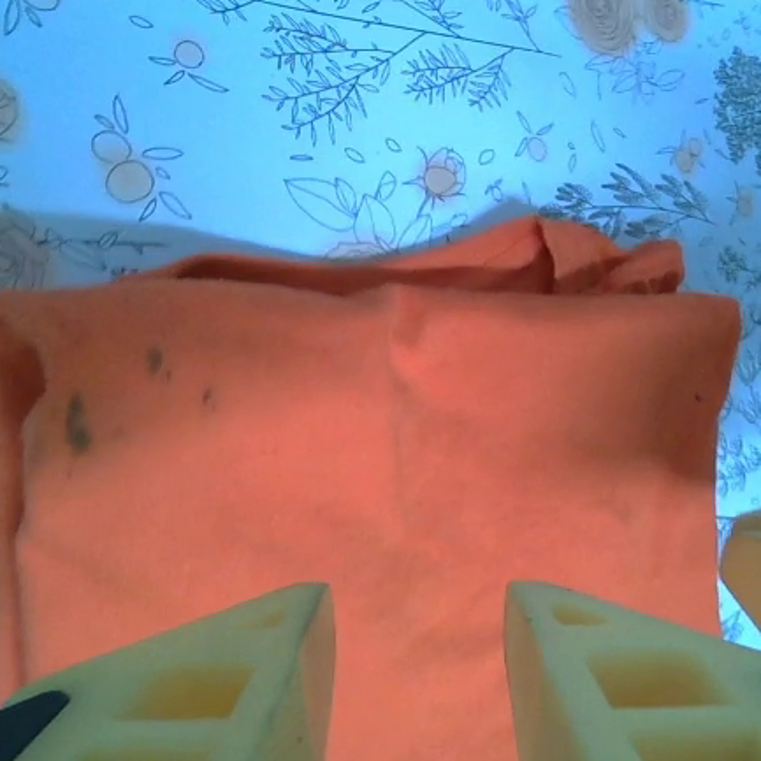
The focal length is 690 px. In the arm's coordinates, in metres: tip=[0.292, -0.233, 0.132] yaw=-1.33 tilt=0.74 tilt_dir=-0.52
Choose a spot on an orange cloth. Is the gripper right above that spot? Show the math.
Orange cloth: pixel (424, 429)
Spot straight below the gripper: (227, 521)
Gap right in the image ≈ 0.065 m
Gap up in the image ≈ 0.021 m
Image right, in the arm's axes = (cos(yaw), sin(yaw)) = (cos(-1.33), sin(-1.33)) = (0.238, -0.971)
Image up, in the arm's axes = (-sin(yaw), cos(yaw)) = (0.971, 0.238)
Move = gap right × image right + gap up × image up = 0.065 × (0.238, -0.971) + 0.021 × (0.971, 0.238) = (0.036, -0.058) m
Target = tip + move = (0.292, -0.233) + (0.036, -0.058) = (0.328, -0.291) m
Distance to move = √(0.036² + (-0.058)²) = 0.068 m
Lined up (within 0.02 m)? 0.068 ≥ 0.02, so no
